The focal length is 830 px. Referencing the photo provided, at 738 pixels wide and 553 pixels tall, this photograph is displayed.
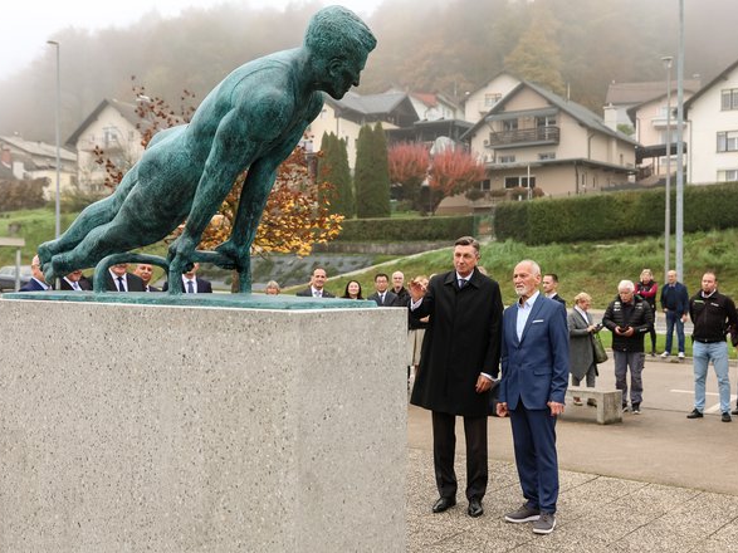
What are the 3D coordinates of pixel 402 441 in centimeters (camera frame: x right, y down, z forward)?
(16, 76, 380)

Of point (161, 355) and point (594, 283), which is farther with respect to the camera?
point (594, 283)

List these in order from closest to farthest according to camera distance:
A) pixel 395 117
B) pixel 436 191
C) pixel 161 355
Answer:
pixel 161 355 → pixel 436 191 → pixel 395 117

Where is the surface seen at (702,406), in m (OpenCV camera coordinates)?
(4.28, 1.67, 10.64)

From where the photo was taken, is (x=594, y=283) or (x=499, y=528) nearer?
(x=499, y=528)

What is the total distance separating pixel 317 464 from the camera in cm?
328

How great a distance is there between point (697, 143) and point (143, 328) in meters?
52.2

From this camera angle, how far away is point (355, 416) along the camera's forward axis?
348cm

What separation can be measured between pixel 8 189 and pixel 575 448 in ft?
237

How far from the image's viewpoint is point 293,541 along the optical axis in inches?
125

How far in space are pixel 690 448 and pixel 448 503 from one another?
3760 mm

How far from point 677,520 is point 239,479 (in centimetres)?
372

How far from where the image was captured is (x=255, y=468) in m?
3.24

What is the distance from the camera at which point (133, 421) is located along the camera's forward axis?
360cm

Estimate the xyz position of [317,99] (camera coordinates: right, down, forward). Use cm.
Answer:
(-24, -84, 395)

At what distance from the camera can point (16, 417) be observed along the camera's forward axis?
159 inches

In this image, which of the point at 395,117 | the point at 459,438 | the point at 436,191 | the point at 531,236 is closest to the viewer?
the point at 459,438

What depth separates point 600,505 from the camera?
6142mm

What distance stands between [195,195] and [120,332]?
749mm

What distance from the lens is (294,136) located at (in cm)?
405

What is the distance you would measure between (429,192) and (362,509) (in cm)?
5681

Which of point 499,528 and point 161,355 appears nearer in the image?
point 161,355

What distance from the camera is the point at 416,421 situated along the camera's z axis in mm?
9863
